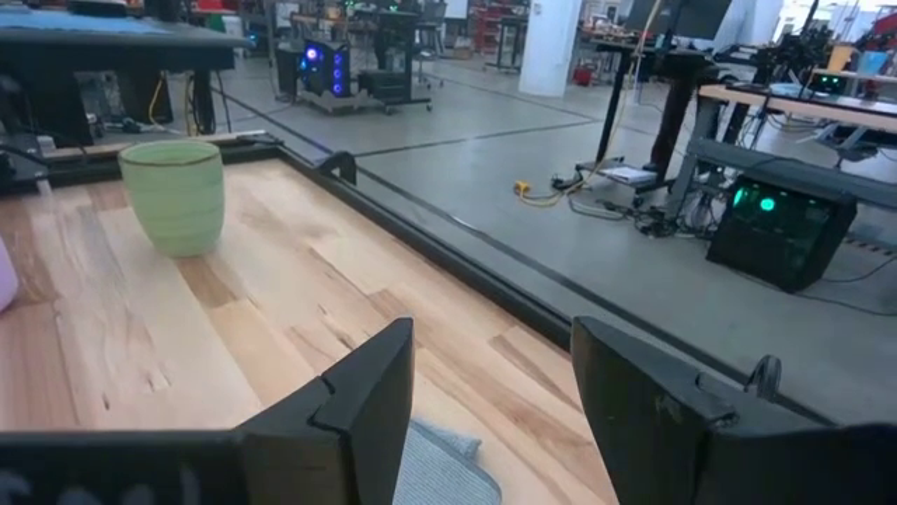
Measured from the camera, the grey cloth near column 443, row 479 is 26.0 cm away.
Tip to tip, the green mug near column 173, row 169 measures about 12.1 cm.
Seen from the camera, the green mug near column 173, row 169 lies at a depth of 41.7 cm.
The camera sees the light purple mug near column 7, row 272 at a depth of 37.0 cm.
